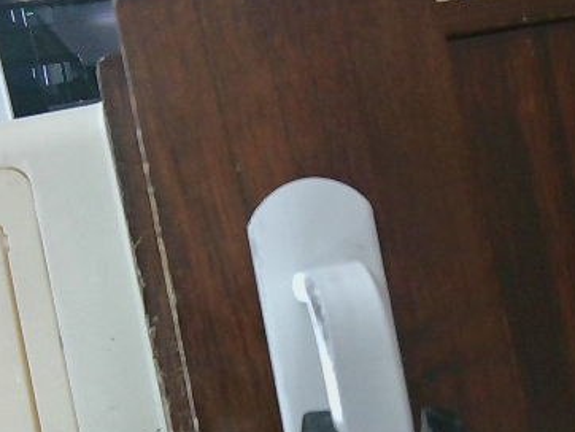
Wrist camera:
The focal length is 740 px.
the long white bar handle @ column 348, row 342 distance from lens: 14.0 centimeters
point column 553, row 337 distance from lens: 25.0 centimeters
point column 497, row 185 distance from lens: 25.7 centimeters
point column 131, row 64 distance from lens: 18.8 centimeters
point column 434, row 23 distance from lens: 19.6 centimeters
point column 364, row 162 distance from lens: 18.9 centimeters
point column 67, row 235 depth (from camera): 25.2 centimeters
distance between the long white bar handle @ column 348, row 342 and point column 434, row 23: 9.7 centimeters
